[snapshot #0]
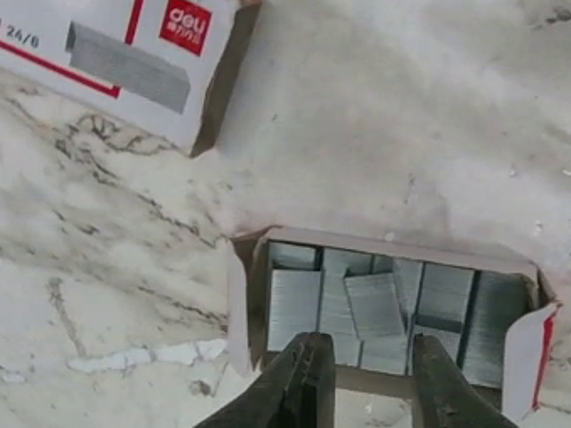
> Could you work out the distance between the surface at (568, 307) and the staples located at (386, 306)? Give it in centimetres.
4.8 centimeters.
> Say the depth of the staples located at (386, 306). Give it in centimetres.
18.8 centimeters.
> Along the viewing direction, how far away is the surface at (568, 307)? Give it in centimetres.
18.1 centimeters.
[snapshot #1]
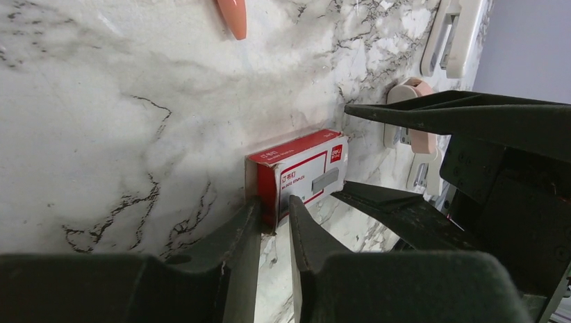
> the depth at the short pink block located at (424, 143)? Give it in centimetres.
25.9 centimeters.
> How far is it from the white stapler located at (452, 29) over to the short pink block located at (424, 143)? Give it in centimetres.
13.4 centimeters.
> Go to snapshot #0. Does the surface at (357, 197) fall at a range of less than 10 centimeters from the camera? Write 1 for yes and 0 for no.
0
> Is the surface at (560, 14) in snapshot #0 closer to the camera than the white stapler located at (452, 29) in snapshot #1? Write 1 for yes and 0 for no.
1
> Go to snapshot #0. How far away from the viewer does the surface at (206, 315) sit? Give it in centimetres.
20.7 centimeters.
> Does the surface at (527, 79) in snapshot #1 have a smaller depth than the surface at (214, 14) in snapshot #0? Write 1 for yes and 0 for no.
0
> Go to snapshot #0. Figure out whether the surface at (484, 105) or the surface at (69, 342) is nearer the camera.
The surface at (484, 105).
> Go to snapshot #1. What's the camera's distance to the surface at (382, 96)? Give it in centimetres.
25.2 centimeters.
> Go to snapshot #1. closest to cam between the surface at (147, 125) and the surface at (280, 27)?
The surface at (147, 125).
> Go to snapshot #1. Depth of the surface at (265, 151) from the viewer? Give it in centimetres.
14.9 centimeters.
